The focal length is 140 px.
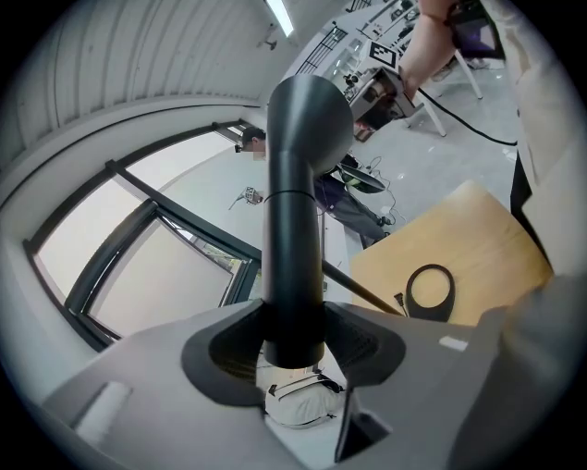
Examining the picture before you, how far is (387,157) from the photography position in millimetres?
1814

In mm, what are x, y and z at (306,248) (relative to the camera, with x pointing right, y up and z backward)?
(8, -9, -90)

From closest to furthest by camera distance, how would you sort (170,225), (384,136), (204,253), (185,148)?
(170,225) → (204,253) → (185,148) → (384,136)

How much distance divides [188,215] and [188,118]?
4.917ft

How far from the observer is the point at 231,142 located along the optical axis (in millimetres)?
1813

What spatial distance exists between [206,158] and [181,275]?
4.226 feet

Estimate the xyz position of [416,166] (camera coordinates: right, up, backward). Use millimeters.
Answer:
(1501, 825, -1277)

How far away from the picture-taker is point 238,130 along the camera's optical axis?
2140 mm

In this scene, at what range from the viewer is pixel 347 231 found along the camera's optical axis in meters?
1.425

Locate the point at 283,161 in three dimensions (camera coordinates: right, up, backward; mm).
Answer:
(-7, 55, -96)

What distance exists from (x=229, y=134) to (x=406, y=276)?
265.4cm

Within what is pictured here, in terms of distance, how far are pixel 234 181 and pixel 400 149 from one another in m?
2.387

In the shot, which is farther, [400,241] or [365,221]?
[365,221]

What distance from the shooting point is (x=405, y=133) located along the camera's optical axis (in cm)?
160.3

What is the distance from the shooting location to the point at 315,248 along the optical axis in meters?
0.094

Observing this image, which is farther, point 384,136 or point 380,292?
point 384,136

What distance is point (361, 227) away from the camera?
3.895ft

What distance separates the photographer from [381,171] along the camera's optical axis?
1.818 m

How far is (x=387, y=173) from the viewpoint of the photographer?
168.6cm

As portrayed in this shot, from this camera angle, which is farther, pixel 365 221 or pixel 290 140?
pixel 365 221

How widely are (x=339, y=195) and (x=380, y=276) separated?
2.415ft

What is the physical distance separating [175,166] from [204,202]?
1.790ft

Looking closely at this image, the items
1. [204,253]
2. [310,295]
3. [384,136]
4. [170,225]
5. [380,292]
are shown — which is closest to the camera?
[310,295]
